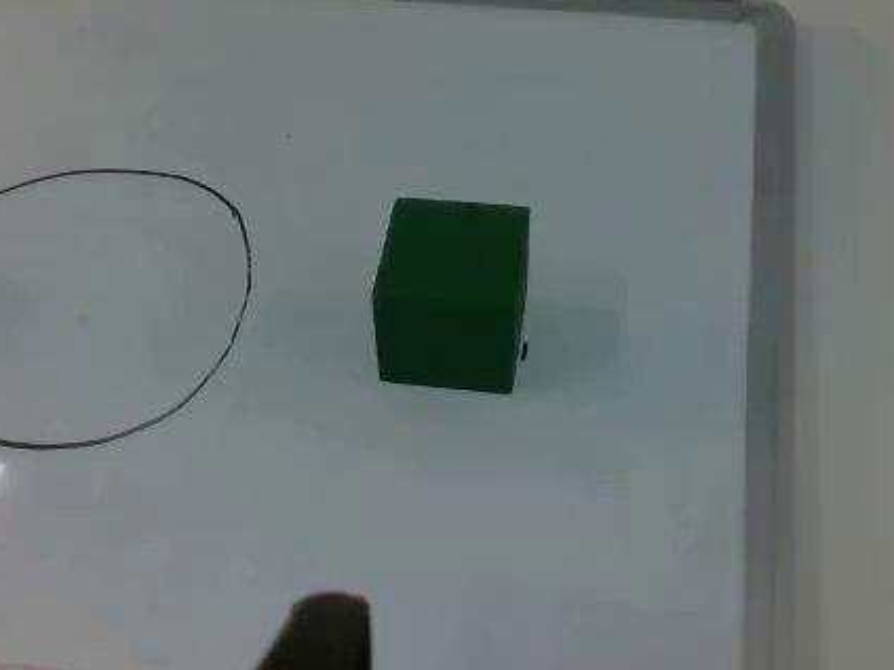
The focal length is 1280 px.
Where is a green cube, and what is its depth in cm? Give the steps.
Pixel: (450, 296)
Edges: (440, 387), (459, 203)
Apparent size = sqrt((459 - 440)^2 + (387 - 203)^2) = 185 px
Real size: about 6.6 cm
Distance from the camera = focal length * real size / apparent size = 1280 * 6.6 / 185 = 45.7 cm
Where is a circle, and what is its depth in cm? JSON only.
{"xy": [64, 312], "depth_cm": 50.2}
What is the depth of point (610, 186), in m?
0.529
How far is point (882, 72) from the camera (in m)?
0.570
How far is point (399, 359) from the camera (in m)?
0.454
